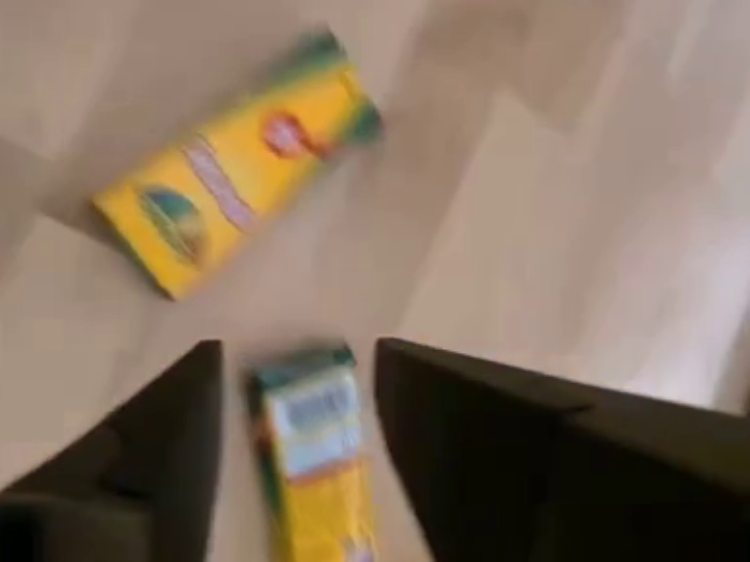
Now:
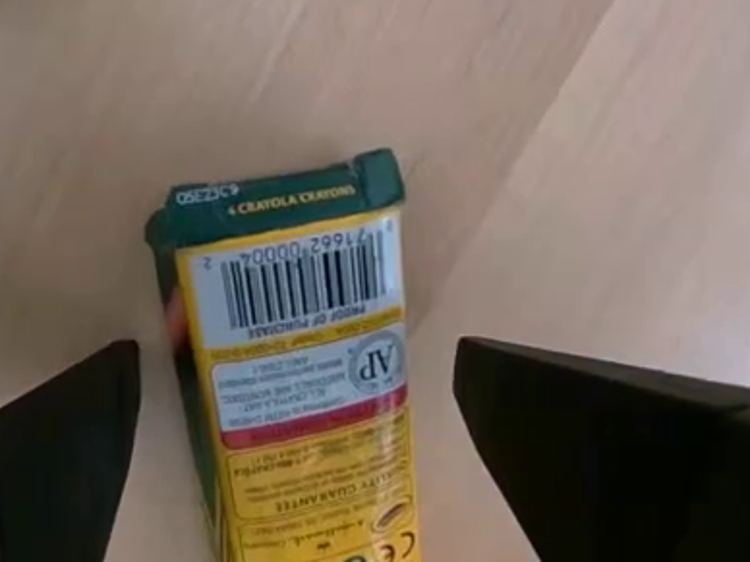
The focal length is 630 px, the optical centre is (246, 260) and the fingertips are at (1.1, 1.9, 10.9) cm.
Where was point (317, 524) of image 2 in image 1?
[330, 521]
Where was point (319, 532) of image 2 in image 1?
[331, 525]
